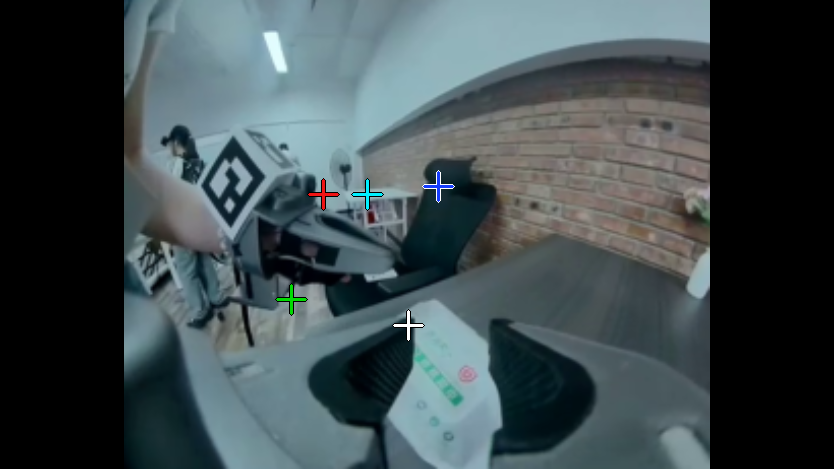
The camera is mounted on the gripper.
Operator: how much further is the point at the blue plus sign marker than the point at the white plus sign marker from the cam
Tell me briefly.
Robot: It's 3 ft deeper.
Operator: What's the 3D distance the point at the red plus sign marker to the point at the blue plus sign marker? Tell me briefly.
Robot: 11 ft or so.
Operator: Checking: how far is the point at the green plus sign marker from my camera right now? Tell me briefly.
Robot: Close to 4 ft.
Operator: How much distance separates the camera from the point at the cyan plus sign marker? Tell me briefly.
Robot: Maybe 6 ft.
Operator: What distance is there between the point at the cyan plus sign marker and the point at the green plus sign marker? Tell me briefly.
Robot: Somewhere around 4 ft.
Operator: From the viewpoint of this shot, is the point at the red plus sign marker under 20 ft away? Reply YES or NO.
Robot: YES.
